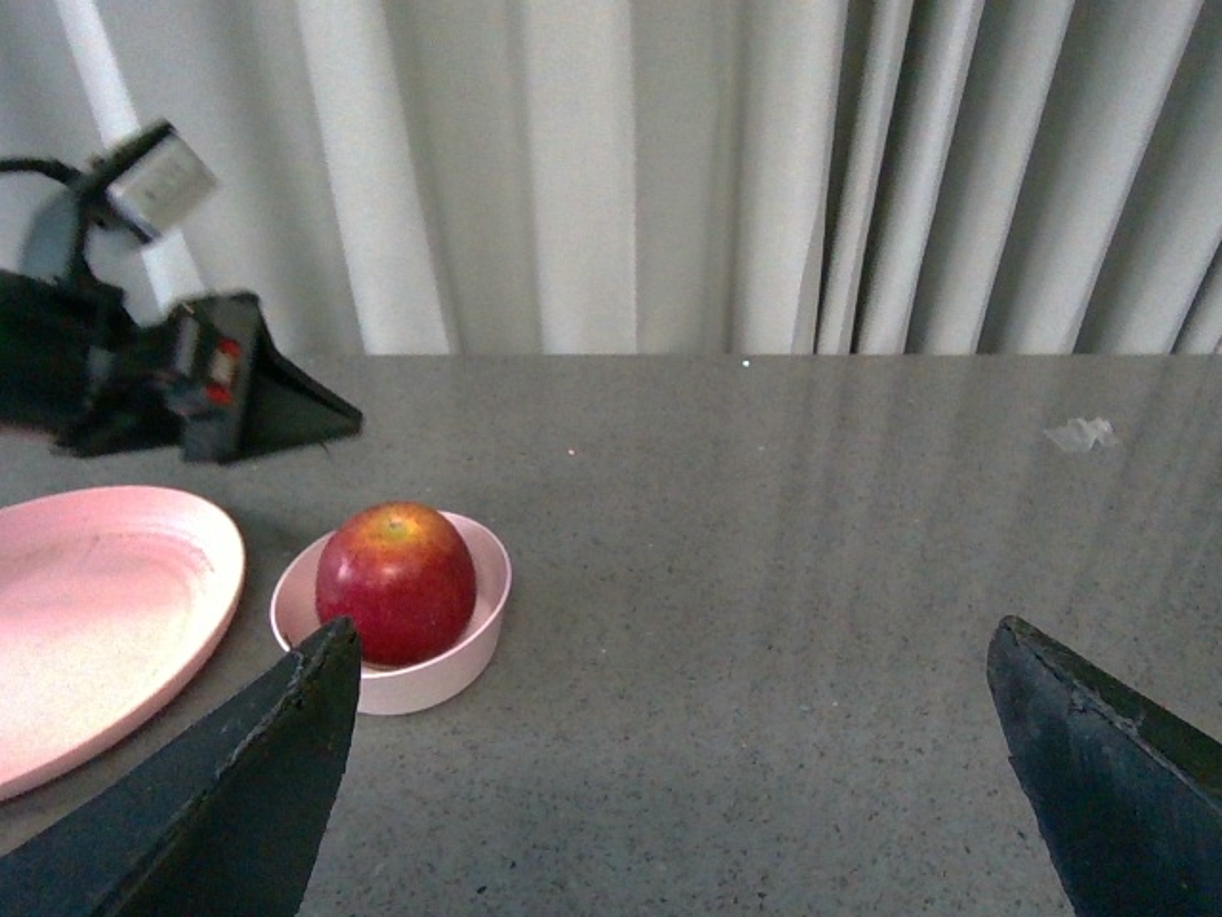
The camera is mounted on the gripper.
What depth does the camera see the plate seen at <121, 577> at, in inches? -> 17.7 in.
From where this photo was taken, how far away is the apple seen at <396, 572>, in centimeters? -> 34.7 cm.
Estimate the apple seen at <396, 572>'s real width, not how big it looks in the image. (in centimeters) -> 7.5 cm.
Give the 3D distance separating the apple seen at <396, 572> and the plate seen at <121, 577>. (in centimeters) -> 21.9 cm.
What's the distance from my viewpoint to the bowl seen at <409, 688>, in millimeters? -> 353 mm.
